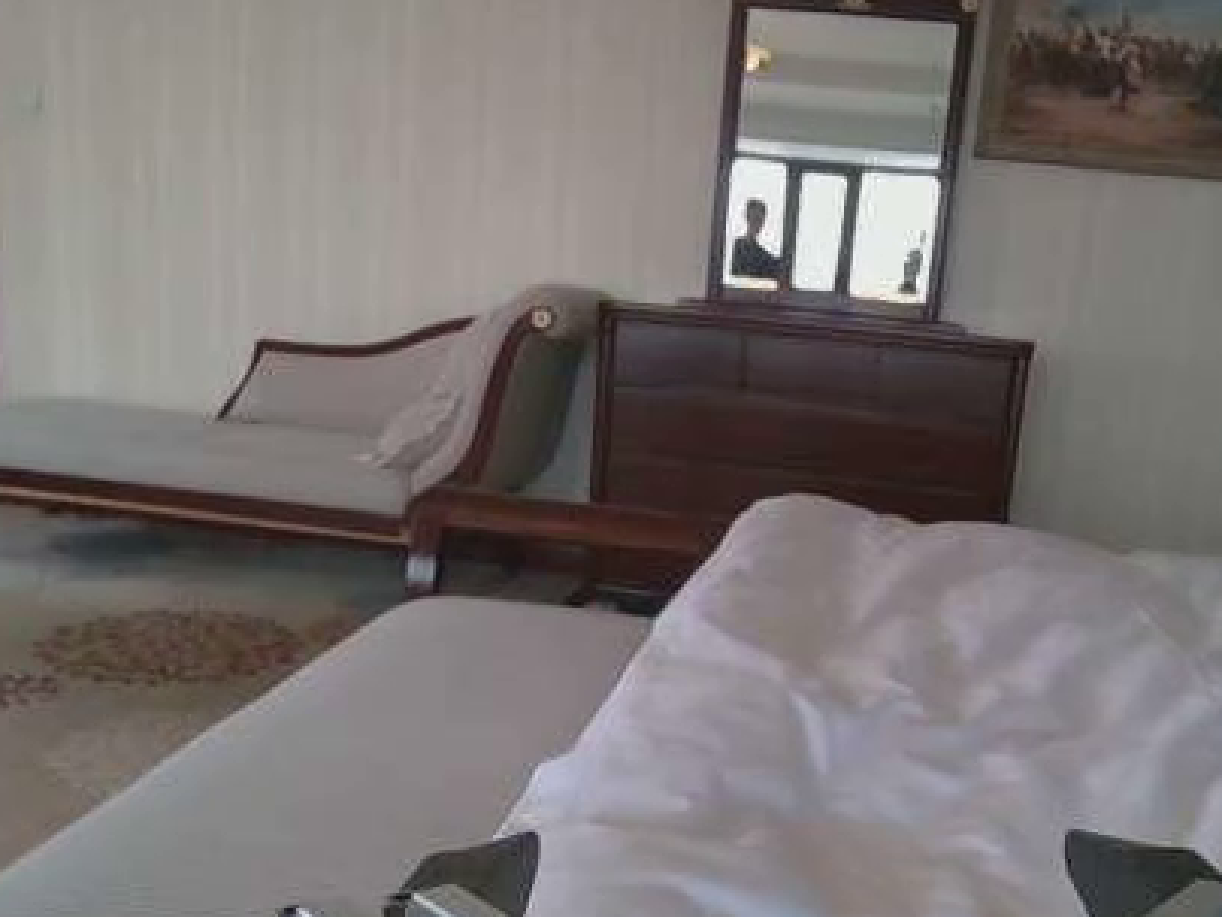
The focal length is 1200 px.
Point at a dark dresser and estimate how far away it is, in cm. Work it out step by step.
Pixel: (730, 404)
Edges: (597, 396), (1018, 443)
Size in the image = √((1018 − 597)² + (443 − 396)²) = 424 px
Physical size ≈ 112.7 cm
Distance = focal length × physical size / size in the image = 1200 × 112.7 / 424 = 319.0 cm
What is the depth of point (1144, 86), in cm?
334.2
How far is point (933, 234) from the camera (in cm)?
345.6
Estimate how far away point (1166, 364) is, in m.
3.510
